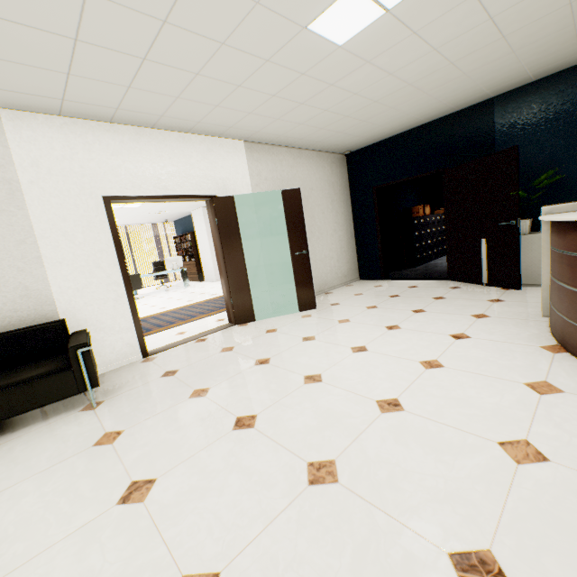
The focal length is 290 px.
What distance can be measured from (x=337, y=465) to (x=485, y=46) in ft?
14.3

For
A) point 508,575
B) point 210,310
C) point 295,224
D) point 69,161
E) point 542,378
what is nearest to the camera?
point 508,575

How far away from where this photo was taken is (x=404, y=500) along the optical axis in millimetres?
1353

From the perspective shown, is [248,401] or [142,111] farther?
[142,111]

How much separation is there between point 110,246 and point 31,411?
192 centimetres

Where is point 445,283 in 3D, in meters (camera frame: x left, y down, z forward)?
(-3.00, -0.09, 5.50)

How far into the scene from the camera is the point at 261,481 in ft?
5.20

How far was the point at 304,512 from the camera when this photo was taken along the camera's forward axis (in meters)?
1.37

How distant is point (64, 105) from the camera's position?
10.0 ft

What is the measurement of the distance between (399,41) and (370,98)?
118cm

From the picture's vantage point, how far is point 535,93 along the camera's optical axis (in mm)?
4281

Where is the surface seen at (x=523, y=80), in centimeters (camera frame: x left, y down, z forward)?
(-341, -301, 418)

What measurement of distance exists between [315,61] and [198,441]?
143 inches

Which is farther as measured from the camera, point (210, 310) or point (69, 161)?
point (210, 310)

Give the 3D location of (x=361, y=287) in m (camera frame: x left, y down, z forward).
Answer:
(-1.60, -0.03, 6.36)

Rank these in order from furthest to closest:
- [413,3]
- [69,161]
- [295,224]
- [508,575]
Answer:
[295,224], [69,161], [413,3], [508,575]

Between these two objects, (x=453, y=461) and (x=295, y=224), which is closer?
(x=453, y=461)

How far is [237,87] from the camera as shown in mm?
3201

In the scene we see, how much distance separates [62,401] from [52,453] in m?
1.02

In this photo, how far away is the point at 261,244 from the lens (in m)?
5.19

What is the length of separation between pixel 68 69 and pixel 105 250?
1812mm

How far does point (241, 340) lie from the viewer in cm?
401

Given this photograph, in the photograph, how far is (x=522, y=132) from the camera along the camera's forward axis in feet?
14.7
